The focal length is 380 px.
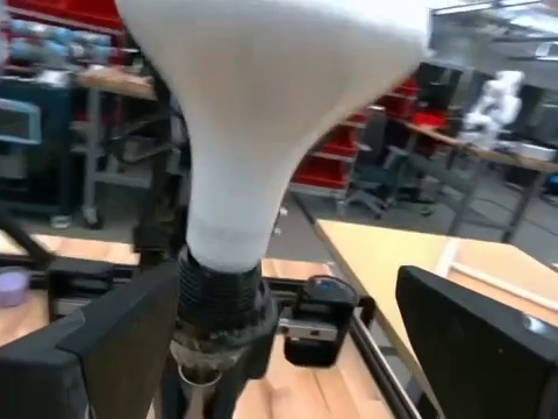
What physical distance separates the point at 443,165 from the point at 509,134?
0.584 meters

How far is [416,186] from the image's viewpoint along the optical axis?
12.584 feet

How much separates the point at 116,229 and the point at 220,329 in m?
2.390

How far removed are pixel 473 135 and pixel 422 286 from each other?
3430 mm

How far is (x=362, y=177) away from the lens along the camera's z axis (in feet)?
12.383

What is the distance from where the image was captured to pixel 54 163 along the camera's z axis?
2.183 metres

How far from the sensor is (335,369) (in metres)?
0.594

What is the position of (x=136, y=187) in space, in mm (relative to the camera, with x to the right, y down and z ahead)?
(-1134, -170, 2906)

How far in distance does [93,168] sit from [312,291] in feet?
7.854

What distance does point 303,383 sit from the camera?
0.552 m

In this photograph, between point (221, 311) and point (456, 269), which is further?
point (456, 269)

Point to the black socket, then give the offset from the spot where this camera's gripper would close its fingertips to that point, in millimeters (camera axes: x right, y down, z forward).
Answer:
(223, 309), offset (-25, 20, 37)

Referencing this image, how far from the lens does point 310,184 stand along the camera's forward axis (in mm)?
3505

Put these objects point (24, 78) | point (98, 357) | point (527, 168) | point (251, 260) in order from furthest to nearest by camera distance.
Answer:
point (527, 168), point (24, 78), point (251, 260), point (98, 357)

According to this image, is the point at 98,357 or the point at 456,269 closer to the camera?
the point at 98,357

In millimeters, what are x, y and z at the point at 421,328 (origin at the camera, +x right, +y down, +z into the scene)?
(35, 29, 94)

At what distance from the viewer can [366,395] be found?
22.02 inches

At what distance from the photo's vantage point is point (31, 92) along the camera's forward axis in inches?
78.07
